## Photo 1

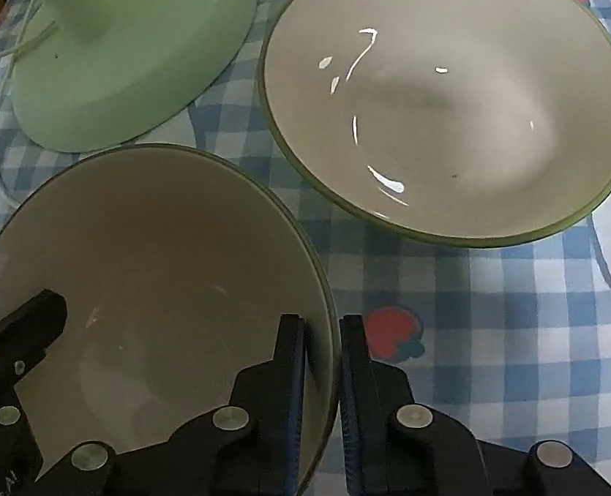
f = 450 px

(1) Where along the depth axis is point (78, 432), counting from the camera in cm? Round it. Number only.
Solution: 14
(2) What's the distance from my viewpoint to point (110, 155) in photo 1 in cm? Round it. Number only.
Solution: 13
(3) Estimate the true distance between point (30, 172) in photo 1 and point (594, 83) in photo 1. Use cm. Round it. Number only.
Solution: 28
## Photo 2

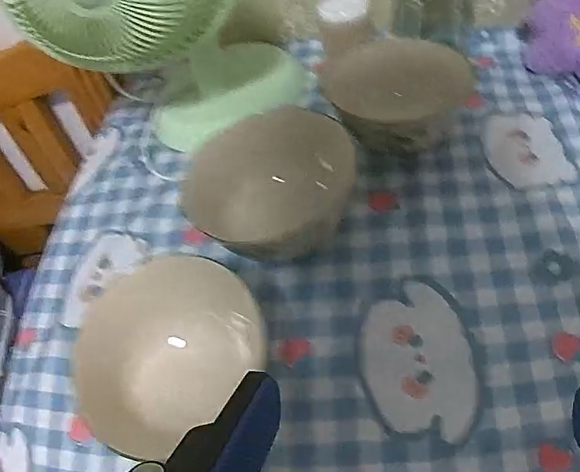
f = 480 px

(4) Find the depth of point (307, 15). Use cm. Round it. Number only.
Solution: 53
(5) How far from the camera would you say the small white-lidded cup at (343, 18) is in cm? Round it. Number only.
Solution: 45
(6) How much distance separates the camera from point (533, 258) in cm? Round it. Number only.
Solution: 32
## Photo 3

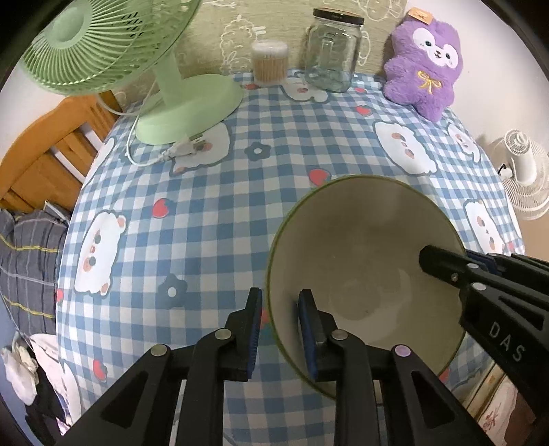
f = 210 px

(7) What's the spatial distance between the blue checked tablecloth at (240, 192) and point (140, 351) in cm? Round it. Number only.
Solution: 17
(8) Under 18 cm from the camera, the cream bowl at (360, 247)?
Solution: yes
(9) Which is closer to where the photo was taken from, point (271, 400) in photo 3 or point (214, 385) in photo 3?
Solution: point (214, 385) in photo 3
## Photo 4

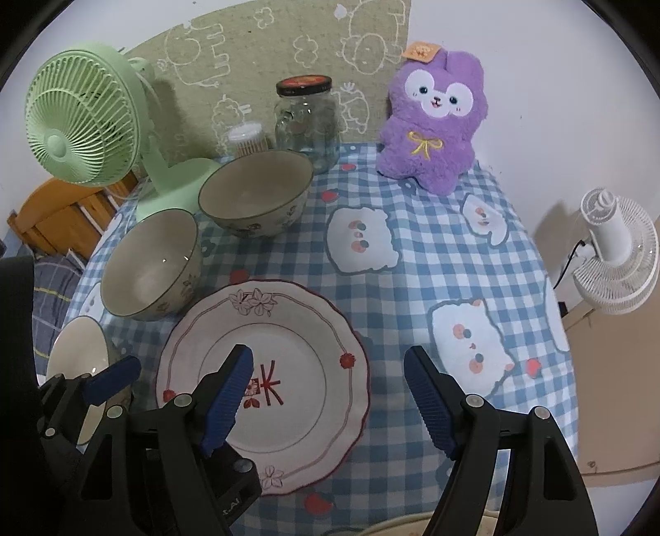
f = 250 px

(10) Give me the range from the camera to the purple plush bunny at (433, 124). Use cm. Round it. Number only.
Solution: 25
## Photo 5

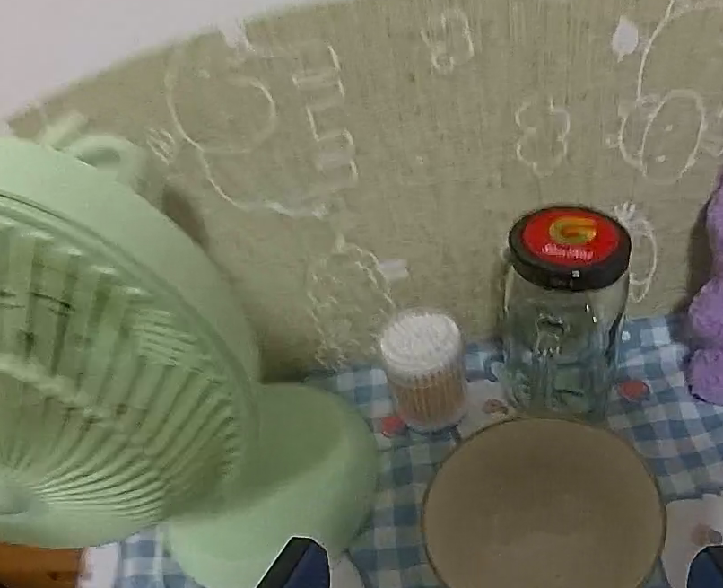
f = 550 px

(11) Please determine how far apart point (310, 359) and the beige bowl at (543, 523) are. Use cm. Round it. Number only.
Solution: 23
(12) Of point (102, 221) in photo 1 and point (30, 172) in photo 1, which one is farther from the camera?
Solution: point (30, 172) in photo 1
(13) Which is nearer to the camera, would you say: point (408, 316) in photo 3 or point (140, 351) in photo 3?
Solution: point (408, 316) in photo 3
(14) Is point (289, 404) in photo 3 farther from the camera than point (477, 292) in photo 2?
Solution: no
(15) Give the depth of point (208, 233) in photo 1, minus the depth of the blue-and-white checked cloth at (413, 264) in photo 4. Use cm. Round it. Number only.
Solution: -12
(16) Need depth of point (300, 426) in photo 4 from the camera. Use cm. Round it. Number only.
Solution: 18
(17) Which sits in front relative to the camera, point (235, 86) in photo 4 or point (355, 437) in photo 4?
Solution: point (355, 437) in photo 4
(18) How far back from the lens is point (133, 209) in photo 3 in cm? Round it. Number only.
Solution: 19
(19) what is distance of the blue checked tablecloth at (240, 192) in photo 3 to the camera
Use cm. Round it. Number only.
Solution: 19
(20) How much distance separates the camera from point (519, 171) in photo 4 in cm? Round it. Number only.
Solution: 38
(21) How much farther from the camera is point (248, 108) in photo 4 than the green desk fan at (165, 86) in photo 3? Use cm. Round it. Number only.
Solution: 13
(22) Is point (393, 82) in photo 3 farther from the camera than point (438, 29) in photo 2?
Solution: no
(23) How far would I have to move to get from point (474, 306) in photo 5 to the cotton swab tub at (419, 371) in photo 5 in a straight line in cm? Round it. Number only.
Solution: 9
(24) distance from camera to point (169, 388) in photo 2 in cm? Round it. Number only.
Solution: 30
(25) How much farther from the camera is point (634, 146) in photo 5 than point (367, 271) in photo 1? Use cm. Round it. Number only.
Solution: 15
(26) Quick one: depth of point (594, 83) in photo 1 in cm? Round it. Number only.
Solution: 13
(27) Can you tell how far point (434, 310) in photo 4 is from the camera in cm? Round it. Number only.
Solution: 23
